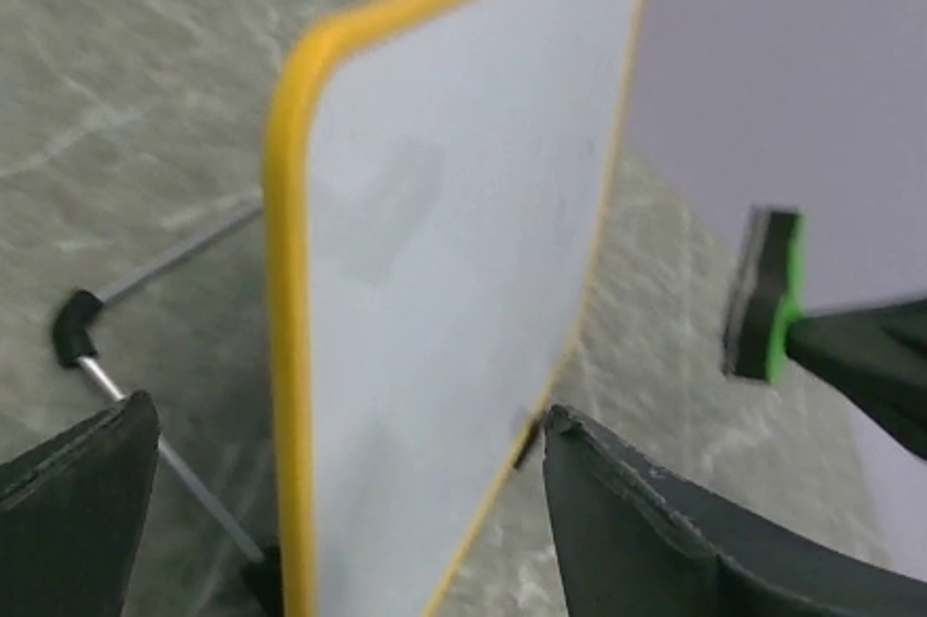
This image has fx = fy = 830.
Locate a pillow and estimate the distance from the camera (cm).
I can't find the pillow in this picture.
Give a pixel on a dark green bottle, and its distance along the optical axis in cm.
This photo doesn't show any dark green bottle.
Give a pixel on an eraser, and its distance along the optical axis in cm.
x=767, y=296, 30.2 cm
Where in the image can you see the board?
x=446, y=277
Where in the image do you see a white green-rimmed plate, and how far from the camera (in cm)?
There isn't a white green-rimmed plate in this view.
